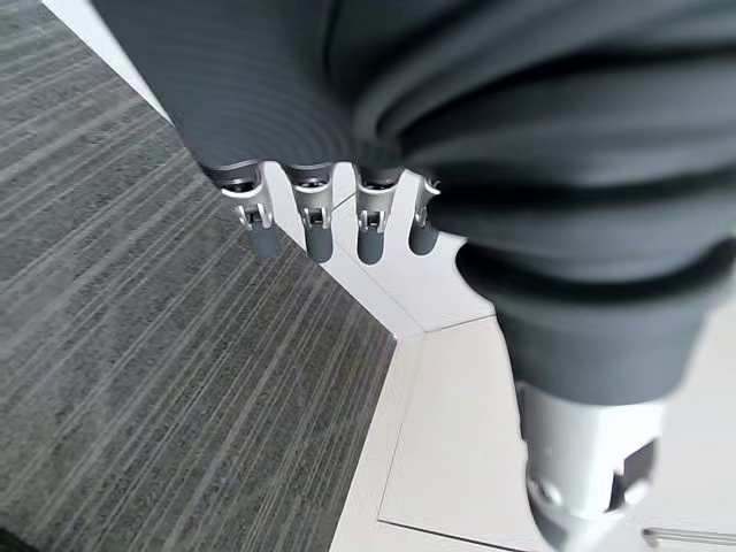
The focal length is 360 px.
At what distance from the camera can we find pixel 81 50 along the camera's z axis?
55.3 cm

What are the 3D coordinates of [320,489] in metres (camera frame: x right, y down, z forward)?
(-0.095, 0.350, 0.652)

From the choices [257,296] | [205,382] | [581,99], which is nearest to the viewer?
[581,99]

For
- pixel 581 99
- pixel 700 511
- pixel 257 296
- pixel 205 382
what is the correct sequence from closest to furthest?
pixel 581 99 → pixel 700 511 → pixel 205 382 → pixel 257 296

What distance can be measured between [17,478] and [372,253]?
0.504 m

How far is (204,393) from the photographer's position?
55.7cm

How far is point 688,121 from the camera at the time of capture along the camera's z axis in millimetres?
39

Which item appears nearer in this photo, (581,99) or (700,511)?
(581,99)

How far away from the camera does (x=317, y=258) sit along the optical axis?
20.6cm

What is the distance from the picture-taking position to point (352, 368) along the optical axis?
774 mm

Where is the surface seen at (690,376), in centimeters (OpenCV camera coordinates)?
(38.3, 9.7, 43.1)

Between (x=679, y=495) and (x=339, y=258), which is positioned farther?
(x=339, y=258)

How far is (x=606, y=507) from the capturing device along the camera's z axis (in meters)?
0.066

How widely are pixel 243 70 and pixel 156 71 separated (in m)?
0.015

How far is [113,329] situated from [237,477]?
0.936 ft

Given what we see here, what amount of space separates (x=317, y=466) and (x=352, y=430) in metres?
0.101

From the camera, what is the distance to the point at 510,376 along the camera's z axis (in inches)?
24.15

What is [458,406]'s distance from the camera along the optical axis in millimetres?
644

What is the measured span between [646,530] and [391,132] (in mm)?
483

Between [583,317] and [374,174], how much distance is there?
0.318ft

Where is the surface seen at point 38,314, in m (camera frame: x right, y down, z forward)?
(-0.414, 0.023, 0.447)

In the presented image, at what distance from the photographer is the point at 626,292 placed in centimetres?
5.2

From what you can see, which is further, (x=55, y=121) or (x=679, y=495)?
(x=55, y=121)
